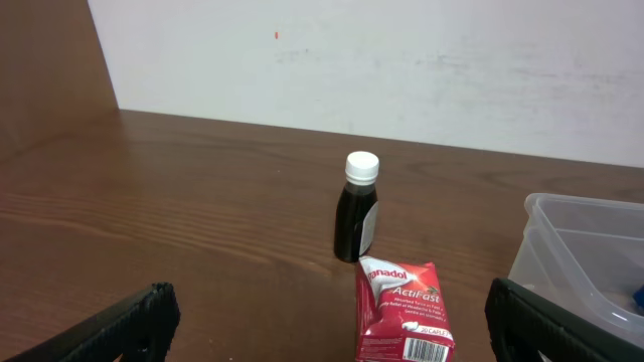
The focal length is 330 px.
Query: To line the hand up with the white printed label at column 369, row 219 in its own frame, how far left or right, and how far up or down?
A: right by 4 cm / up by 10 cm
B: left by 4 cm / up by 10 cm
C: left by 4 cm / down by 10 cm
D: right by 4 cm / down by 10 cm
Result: D
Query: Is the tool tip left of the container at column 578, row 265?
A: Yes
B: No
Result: A
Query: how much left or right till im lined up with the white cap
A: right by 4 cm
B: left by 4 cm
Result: A
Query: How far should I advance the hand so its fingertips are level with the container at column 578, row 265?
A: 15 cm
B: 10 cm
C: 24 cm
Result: B
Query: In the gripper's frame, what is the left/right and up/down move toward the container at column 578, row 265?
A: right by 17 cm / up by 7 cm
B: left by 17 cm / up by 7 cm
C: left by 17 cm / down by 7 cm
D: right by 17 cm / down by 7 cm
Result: D
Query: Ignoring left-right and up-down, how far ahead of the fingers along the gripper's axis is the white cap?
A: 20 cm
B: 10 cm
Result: A
